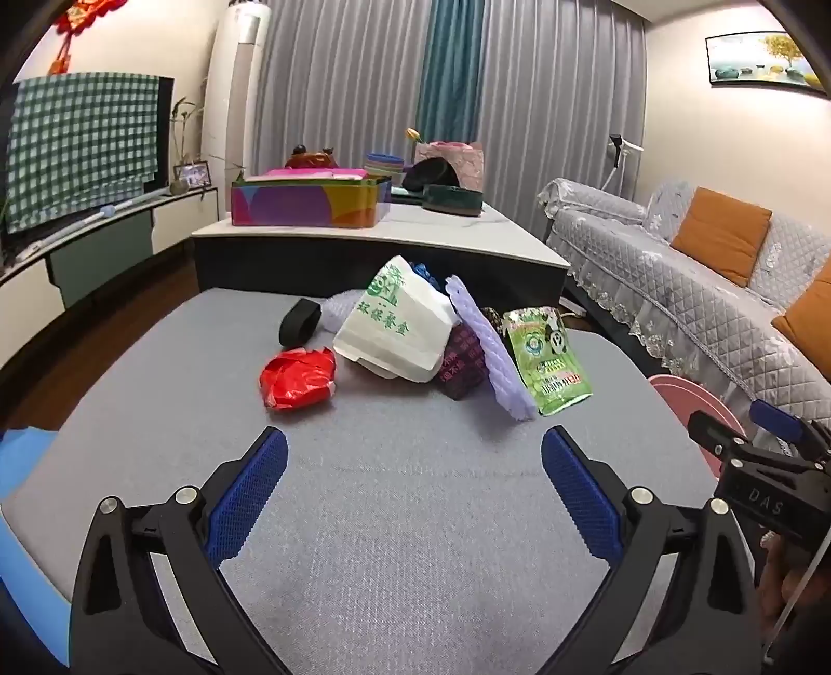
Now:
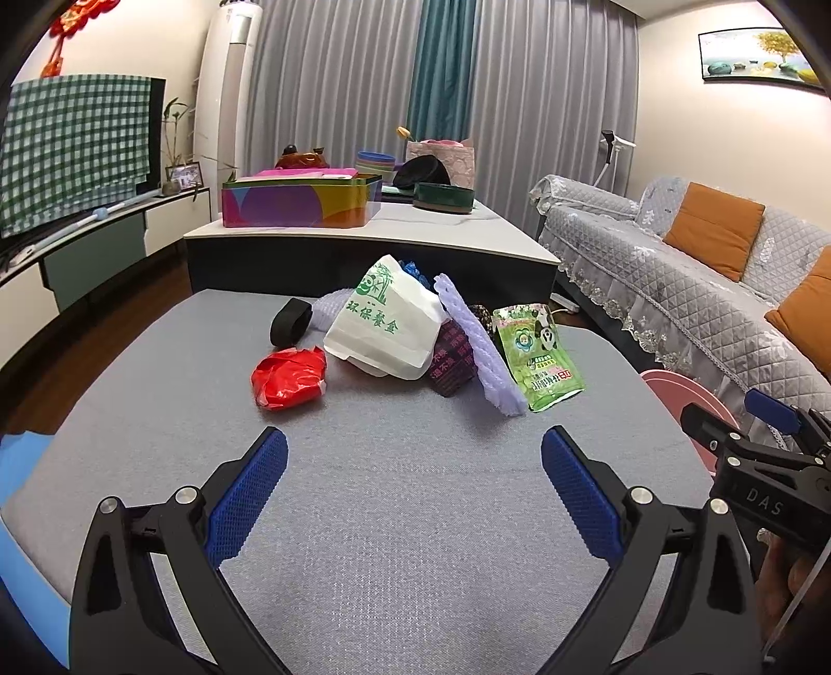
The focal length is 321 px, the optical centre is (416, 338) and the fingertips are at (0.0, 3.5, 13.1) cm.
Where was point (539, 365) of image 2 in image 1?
[548, 369]
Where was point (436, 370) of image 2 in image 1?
[446, 373]
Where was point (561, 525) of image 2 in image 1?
[567, 527]
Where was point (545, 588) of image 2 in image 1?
[551, 590]
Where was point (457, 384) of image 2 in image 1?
[467, 387]
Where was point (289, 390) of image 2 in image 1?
[298, 391]
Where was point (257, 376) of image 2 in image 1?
[266, 377]
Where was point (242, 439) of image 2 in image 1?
[246, 439]
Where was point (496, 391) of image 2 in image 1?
[507, 395]
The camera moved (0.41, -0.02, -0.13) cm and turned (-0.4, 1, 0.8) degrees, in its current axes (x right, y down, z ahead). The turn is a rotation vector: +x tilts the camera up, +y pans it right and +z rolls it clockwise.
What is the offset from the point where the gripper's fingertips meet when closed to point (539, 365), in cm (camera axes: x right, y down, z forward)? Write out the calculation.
Same point in image 1: (548, 369)
Lens distortion: small
Corrected for the turn = (548, 369) rotated by (0.4, -1, -0.8) degrees = (542, 365)
Shift in x = 542 − 539 = 3 px, too small to triangulate
Depth ≈ 34.3 cm
Right of the camera ≈ 13.9 cm
Down from the camera ≈ 3.1 cm
From the fingertips = (right, down, depth) − fingertips = (13.9, 3.1, 34.3) − (0.0, 3.5, 13.1) = (13.9, -0.4, 21.2) cm
Between the fingers? no
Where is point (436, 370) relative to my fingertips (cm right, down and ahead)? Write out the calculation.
Same point in image 1: (446, 373)
Lens distortion: small
Corrected for the turn = (446, 373) rotated by (0.4, -1, -0.8) degrees = (441, 370)
Shift in x = 441 − 436 = 5 px, too small to triangulate
Depth ≈ 30.6 cm
Right of the camera = (x − centre x) × depth / focal length = (436 − 416) × 30.6 / 321 = 1.9 cm
Down from the camera = (y − centre y) × depth / focal length = (370 − 338) × 30.6 / 321 = 3.1 cm
From the fingertips = (right, down, depth) − fingertips = (1.9, 3.1, 30.6) − (0.0, 3.5, 13.1) = (1.9, -0.4, 17.5) cm
Between the fingers? no
